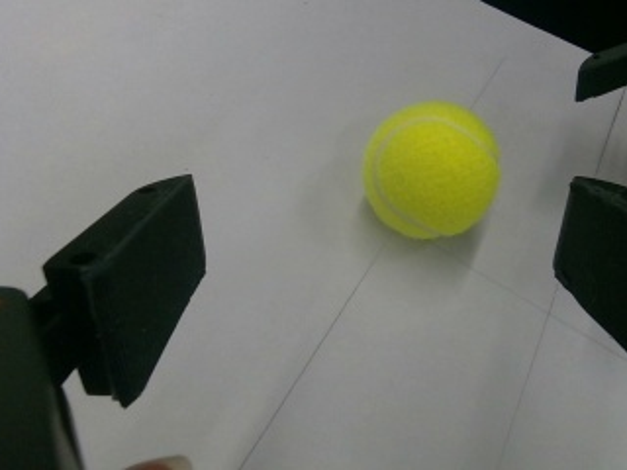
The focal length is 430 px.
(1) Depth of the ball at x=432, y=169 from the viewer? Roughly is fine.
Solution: about 179 millimetres
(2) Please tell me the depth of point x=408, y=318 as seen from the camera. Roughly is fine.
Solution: about 205 millimetres
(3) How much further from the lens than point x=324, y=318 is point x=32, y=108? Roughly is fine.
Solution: about 43 millimetres
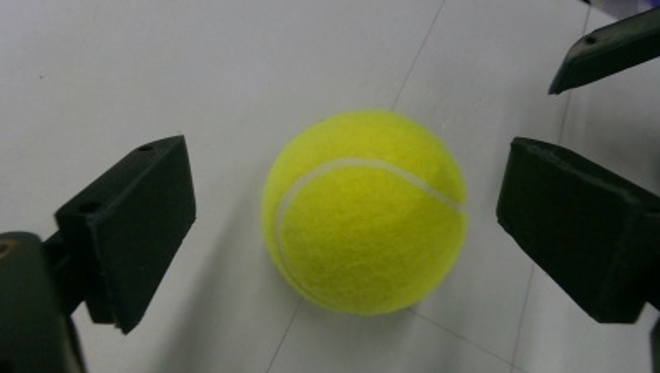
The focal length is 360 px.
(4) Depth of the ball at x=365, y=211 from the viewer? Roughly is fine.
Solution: about 93 millimetres
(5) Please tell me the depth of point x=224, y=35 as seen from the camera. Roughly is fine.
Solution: about 177 millimetres
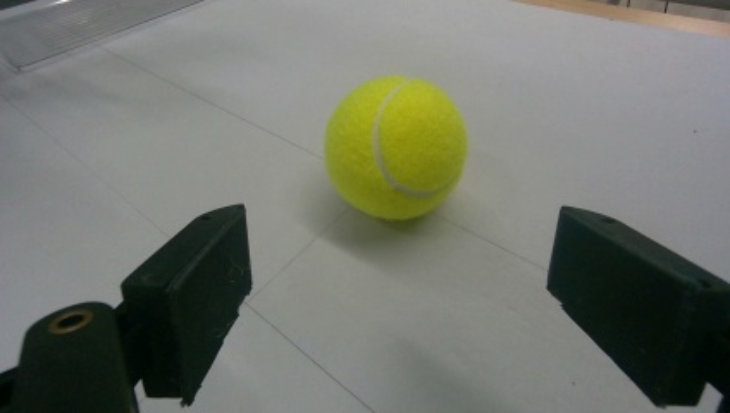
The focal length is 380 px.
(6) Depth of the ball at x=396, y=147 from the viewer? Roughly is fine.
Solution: about 148 millimetres
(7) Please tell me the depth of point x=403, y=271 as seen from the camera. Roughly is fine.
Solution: about 173 millimetres
